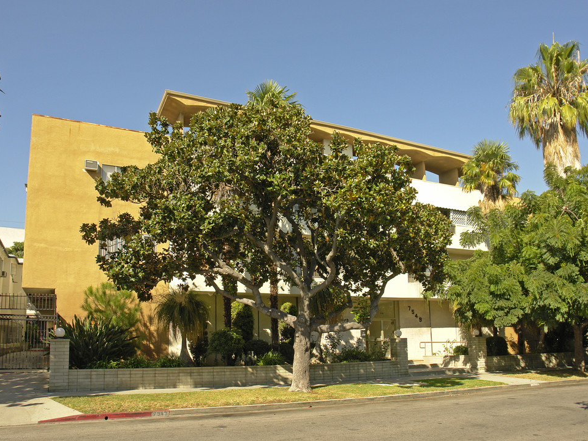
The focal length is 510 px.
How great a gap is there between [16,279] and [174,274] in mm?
34731

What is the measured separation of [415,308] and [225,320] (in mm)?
13516

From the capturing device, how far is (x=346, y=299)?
18.6 meters

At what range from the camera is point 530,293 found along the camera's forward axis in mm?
19604

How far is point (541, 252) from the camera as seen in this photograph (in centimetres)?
2030

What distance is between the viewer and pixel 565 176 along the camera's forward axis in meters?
23.8

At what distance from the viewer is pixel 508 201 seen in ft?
86.6

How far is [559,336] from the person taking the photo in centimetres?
2876

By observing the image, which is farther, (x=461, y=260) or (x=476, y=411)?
(x=461, y=260)

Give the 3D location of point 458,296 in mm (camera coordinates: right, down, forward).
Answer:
(7022, 3229, 21854)

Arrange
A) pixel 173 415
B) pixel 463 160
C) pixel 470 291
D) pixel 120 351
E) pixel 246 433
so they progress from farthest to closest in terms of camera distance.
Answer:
pixel 463 160 > pixel 470 291 > pixel 120 351 > pixel 173 415 > pixel 246 433

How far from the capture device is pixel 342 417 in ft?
38.8

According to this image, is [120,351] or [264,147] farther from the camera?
[120,351]

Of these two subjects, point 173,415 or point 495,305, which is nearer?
point 173,415

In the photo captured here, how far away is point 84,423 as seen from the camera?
11.0m

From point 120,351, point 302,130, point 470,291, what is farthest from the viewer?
point 470,291

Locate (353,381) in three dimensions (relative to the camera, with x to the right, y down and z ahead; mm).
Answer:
(2200, 6013, 19034)

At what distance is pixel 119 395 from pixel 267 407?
430 centimetres

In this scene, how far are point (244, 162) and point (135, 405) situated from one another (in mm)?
6796

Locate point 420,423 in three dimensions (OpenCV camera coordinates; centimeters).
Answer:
(267, 428, 1078)

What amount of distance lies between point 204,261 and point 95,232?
354 cm

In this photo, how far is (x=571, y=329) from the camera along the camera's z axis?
2872 cm

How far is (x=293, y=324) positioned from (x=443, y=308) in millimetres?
16704
